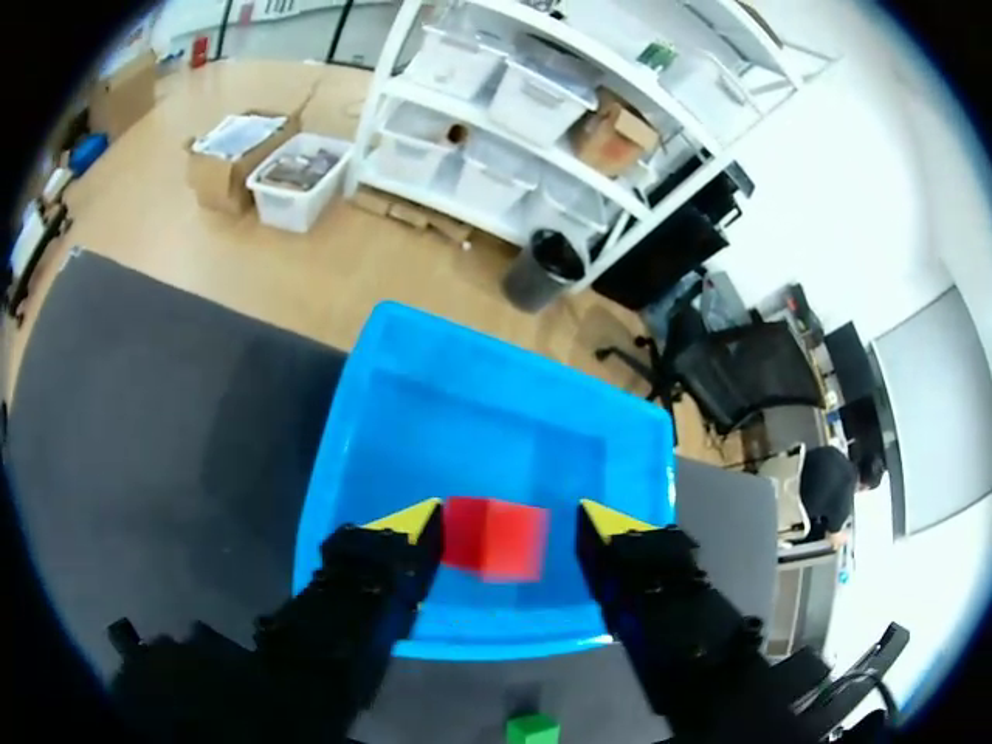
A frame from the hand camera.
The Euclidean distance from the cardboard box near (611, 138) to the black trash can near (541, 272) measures 542 millimetres.
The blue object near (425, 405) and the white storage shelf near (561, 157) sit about 1037 millimetres from each other.
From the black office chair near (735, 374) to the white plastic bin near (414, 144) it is 1370 millimetres.
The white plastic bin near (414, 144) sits 877 millimetres from the camera.
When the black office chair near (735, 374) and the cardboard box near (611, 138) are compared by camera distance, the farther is the black office chair.
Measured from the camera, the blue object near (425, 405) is 218 millimetres away.
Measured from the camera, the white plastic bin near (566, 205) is 1167 millimetres away.
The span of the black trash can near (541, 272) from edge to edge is 211 millimetres.
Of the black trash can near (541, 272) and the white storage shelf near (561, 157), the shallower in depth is the white storage shelf.
